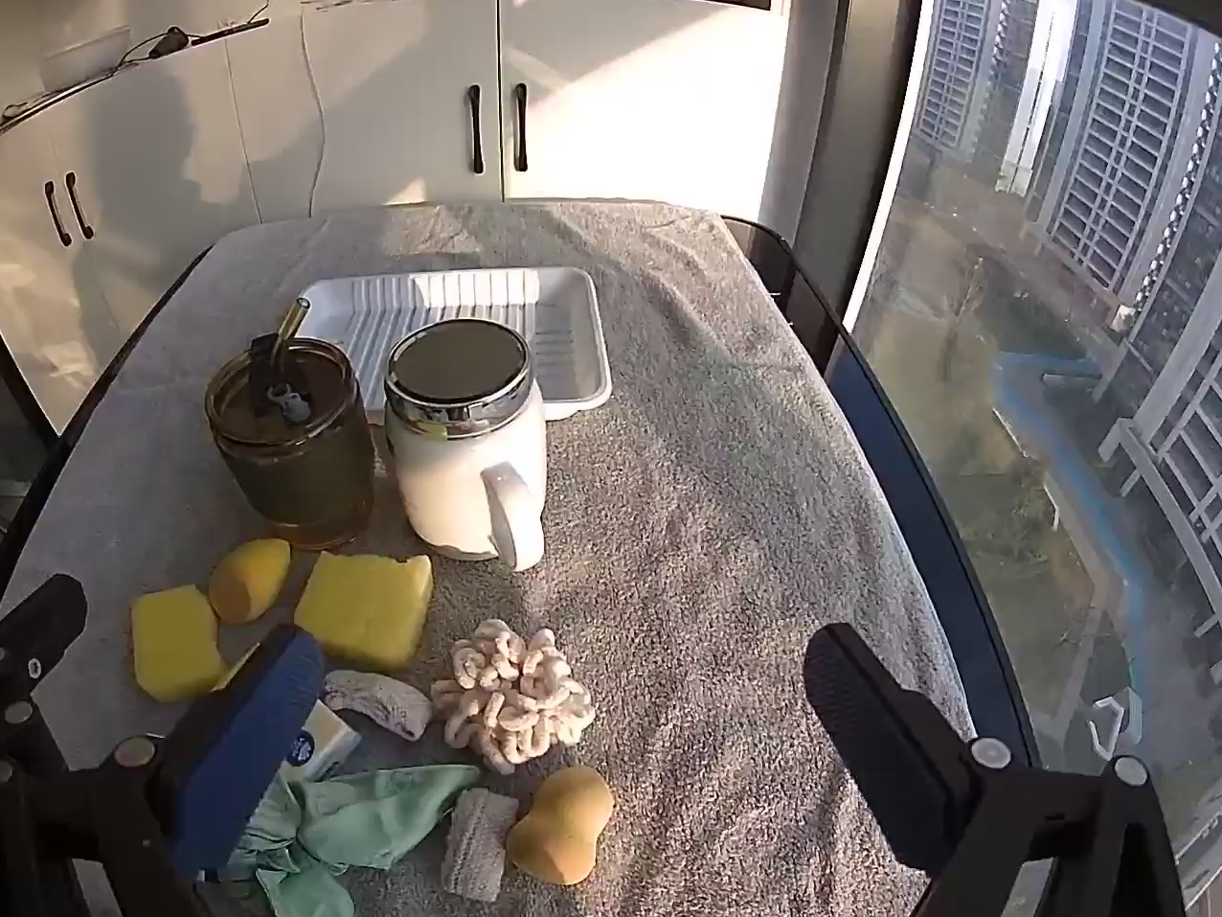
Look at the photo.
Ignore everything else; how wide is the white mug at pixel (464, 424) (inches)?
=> 3.2 inches
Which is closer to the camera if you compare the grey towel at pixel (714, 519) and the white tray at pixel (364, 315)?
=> the grey towel
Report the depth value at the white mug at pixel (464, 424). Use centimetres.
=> 27.4 centimetres
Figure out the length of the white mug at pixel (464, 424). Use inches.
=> 5.3 inches
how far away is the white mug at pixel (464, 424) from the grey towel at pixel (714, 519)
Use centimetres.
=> 17.9 centimetres
